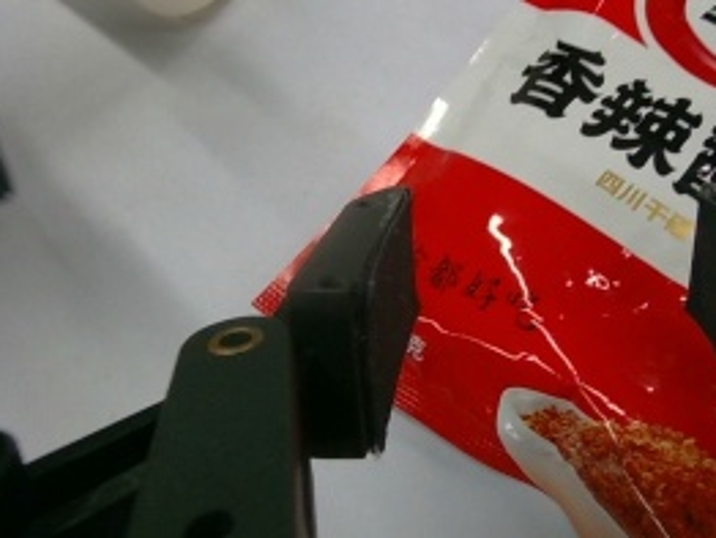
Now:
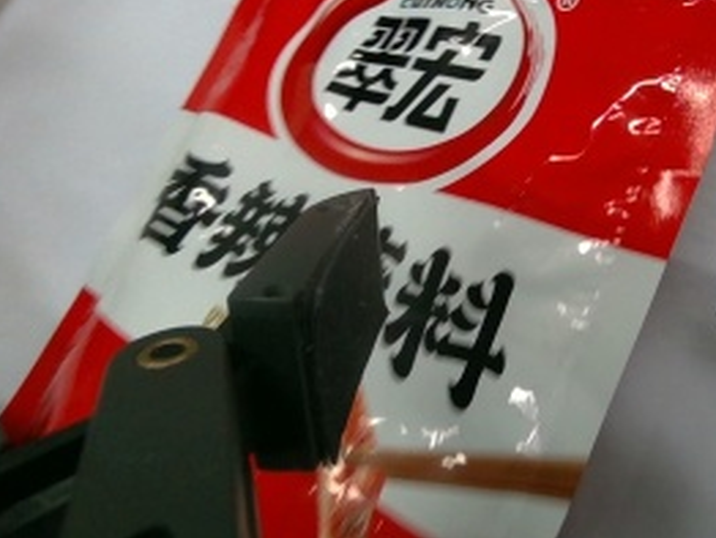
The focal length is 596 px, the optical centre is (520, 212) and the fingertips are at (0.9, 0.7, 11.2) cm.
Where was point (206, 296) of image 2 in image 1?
[599, 159]
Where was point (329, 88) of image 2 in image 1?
[704, 18]
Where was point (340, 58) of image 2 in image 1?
out of view
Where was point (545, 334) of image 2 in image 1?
out of view
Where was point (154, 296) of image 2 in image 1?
[542, 149]
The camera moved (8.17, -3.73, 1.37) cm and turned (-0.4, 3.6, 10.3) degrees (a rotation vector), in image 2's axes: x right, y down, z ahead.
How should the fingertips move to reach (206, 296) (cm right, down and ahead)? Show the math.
In image 1: (599, 159)
Lens distortion: small
With the camera's turn undone = (599, 159) rotated by (0.4, -3.6, -10.3) degrees = (550, 145)
Shift in x = 550 - 206 = 344 px
Pixels from centre = 550 - 520 = 30 px
Depth = (focal length * move right - pixels from centre * move ahead) / shift = (596 * 8.17 - 30 * 1.37) / 344 = (4869.32 - 41.1) / 344 = 4828.22 / 344 = 14.0 cm
Right of the camera = (x - centre x) * depth / focal length = (206 - 520) * 14.0 / 596 = -7.4 cm
Down from the camera = (y - centre y) * depth / focal length = (296 - 212) * 14.0 / 596 = 2.0 cm
Offset = (right, down, depth) - fingertips = (-7.4, 2.0, 14.0) - (0.9, 0.7, 11.2) = (-8.3, 1.3, 2.8) cm
Between the fingers? no
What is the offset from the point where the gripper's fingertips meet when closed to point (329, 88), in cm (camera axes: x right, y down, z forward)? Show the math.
In image 1: (704, 18)
Lens distortion: small
With the camera's turn undone = (704, 18) rotated by (0.4, -3.6, -10.3) degrees = (627, -10)
Shift in x = 627 - 329 = 298 px
Pixels from centre = 627 - 520 = 107 px
Depth = (focal length * move right - pixels from centre * move ahead) / shift = (596 * 8.17 - 107 * 1.37) / 298 = (4869.32 - 146.59) / 298 = 4722.73 / 298 = 15.8 cm
Right of the camera = (x - centre x) * depth / focal length = (329 - 520) * 15.8 / 596 = -5.1 cm
Down from the camera = (y - centre y) * depth / focal length = (88 - 212) * 15.8 / 596 = -3.3 cm
Offset = (right, down, depth) - fingertips = (-5.1, -3.3, 15.8) - (0.9, 0.7, 11.2) = (-6.0, -4.0, 4.6) cm
Between the fingers? no
